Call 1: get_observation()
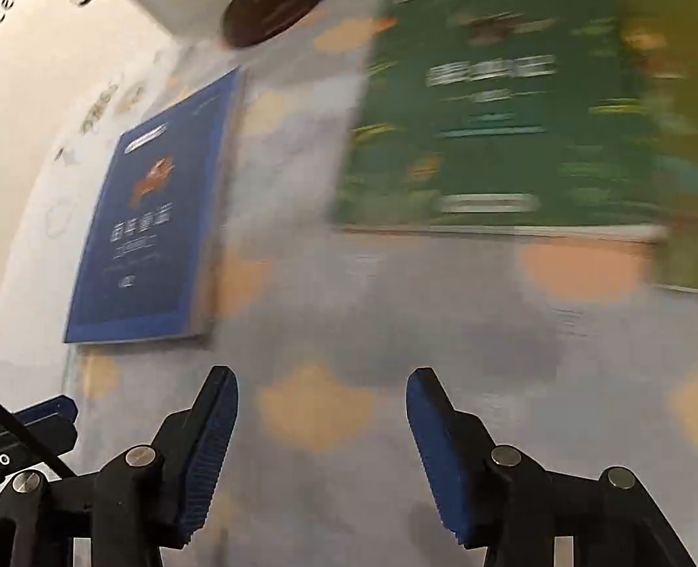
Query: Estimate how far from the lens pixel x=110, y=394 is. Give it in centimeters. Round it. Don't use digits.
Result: twenty-five centimetres
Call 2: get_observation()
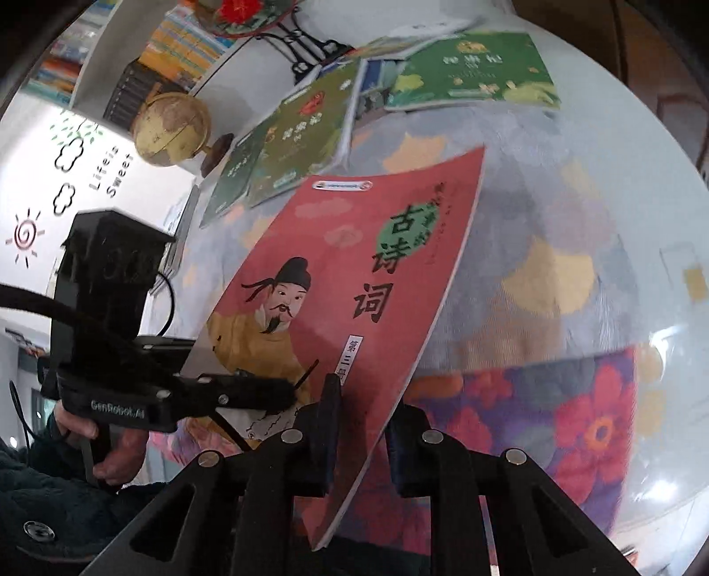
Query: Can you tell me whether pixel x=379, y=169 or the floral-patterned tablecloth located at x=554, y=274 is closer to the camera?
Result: the floral-patterned tablecloth located at x=554, y=274
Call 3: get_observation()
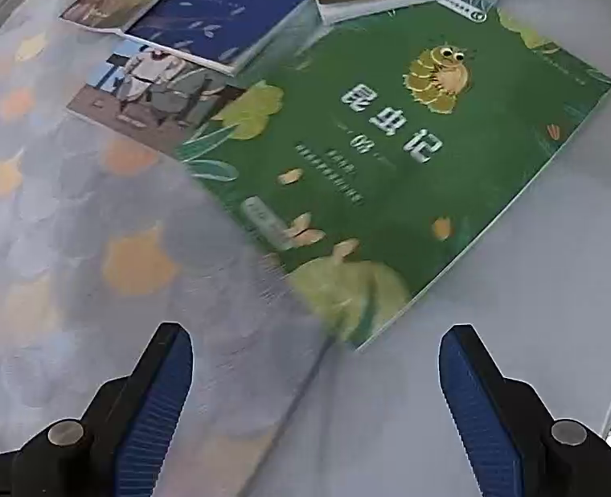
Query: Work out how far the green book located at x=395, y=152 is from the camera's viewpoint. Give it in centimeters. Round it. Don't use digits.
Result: twenty-six centimetres
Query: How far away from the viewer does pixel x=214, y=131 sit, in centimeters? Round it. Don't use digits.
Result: twenty-nine centimetres
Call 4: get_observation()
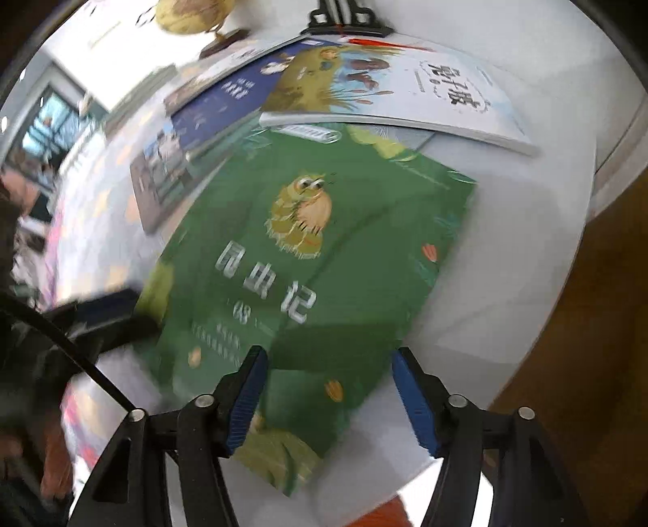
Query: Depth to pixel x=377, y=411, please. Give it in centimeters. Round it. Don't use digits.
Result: eleven centimetres
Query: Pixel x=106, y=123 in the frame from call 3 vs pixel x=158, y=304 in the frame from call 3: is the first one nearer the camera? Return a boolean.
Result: false
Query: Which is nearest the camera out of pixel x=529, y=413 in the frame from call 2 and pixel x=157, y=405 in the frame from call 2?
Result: pixel x=157, y=405 in the frame from call 2
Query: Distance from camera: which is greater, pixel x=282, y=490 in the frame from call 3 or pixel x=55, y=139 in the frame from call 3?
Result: pixel x=55, y=139 in the frame from call 3
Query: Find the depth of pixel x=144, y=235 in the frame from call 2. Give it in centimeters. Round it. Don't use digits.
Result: thirteen centimetres
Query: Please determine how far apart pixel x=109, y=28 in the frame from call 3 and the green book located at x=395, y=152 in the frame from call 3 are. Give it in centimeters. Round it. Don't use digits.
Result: twenty-nine centimetres
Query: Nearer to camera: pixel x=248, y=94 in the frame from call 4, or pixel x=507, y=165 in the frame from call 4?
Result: pixel x=507, y=165 in the frame from call 4
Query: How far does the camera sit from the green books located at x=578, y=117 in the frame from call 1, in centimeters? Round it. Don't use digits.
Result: sixteen centimetres
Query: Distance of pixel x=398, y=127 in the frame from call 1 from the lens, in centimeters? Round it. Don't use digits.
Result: twenty-one centimetres
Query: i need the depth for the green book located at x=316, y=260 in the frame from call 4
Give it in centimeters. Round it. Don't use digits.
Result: thirteen centimetres
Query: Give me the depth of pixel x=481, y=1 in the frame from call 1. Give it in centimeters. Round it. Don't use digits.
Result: twenty-two centimetres
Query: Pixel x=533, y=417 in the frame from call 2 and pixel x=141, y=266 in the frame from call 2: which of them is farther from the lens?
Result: pixel x=141, y=266 in the frame from call 2
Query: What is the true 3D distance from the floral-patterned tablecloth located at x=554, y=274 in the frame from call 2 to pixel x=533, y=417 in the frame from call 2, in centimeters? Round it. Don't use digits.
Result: seven centimetres
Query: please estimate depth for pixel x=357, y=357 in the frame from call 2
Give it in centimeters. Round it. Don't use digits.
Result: twelve centimetres
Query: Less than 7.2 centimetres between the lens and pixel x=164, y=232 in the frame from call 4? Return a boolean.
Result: false
